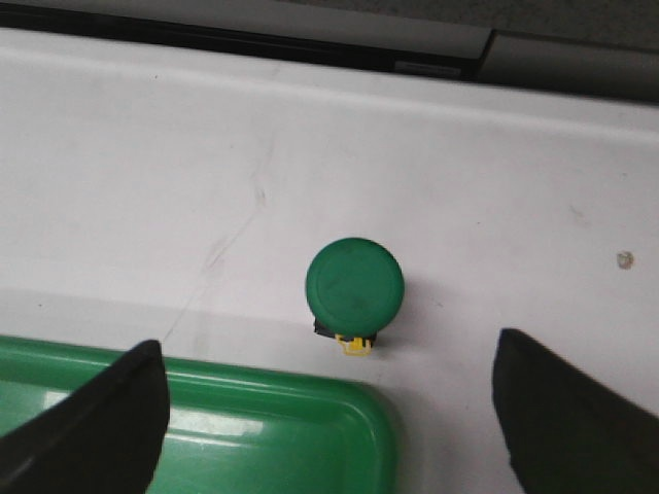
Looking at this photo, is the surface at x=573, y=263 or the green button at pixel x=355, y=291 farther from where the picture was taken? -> surface at x=573, y=263
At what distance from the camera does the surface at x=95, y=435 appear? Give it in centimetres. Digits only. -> 8.3
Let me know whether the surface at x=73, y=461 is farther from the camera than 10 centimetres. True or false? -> false
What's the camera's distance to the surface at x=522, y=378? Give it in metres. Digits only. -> 0.102
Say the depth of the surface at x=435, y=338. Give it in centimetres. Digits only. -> 25.2
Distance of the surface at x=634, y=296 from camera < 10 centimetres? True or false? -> false
